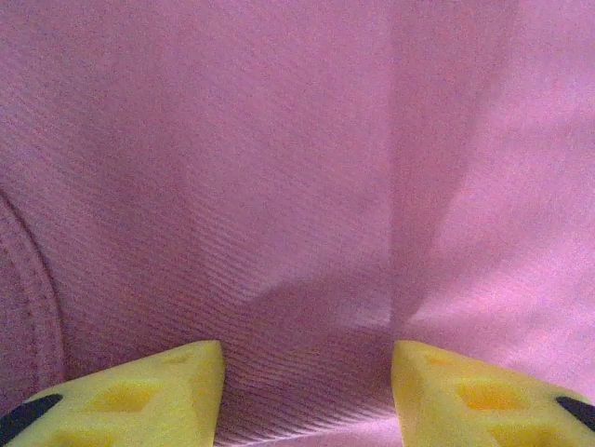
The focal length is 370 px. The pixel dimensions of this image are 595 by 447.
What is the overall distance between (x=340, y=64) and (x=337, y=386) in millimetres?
82

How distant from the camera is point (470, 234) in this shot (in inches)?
3.65

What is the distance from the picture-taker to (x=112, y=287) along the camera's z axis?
0.09 metres

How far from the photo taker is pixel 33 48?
69 millimetres

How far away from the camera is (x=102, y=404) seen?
66 millimetres

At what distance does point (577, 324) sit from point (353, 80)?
0.10m

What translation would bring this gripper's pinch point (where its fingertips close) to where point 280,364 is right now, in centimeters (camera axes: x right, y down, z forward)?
(-0.7, 0.2, 0.4)

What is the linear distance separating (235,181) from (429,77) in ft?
0.16

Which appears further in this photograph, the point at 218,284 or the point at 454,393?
the point at 218,284

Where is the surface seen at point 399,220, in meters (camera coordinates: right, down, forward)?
(0.024, -0.001, 0.089)

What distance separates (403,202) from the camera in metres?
0.09

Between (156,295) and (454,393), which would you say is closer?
(454,393)

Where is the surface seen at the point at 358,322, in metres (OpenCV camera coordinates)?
(0.015, 0.026, 0.096)

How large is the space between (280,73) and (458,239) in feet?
0.20

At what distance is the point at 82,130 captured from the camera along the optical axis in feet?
0.24

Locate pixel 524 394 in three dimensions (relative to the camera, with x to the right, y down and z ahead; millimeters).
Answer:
(40, 30, 65)

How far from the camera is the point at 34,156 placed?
7.4 cm

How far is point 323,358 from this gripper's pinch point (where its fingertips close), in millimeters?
7

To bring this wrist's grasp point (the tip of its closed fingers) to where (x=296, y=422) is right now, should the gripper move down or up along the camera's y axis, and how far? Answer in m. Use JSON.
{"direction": "down", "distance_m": 0.019}

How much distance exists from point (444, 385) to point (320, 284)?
0.04 meters

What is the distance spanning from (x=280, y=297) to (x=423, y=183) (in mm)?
44

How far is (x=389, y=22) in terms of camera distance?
75mm

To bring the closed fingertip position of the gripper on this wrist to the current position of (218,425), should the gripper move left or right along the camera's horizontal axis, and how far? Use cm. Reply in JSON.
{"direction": "left", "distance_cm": 2.3}

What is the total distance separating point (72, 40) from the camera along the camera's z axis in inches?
2.71
